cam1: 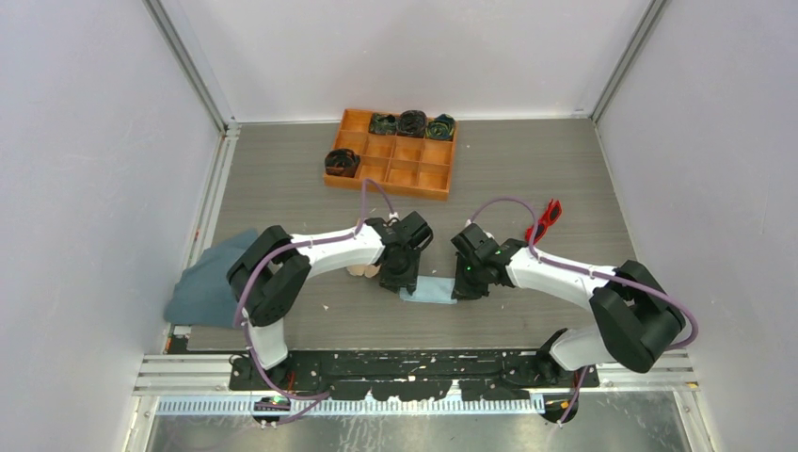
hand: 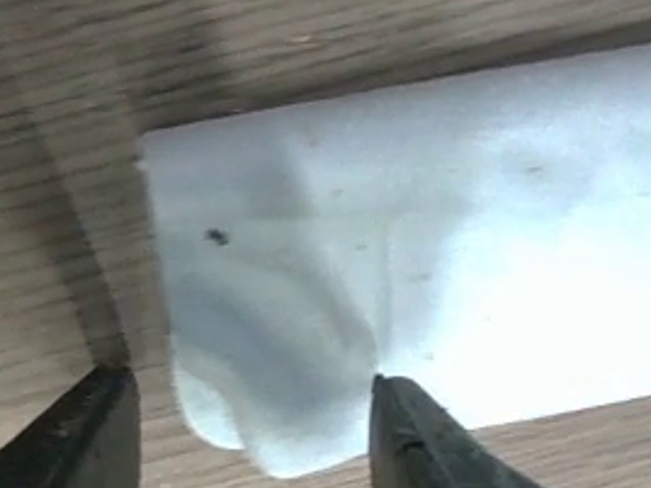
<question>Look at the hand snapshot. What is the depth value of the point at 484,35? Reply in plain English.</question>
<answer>About 0.125 m from the camera.</answer>
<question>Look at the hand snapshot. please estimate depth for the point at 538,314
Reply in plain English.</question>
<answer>Close to 0.152 m.</answer>
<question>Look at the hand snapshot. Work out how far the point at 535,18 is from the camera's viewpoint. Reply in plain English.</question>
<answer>Roughly 0.125 m from the viewpoint.</answer>
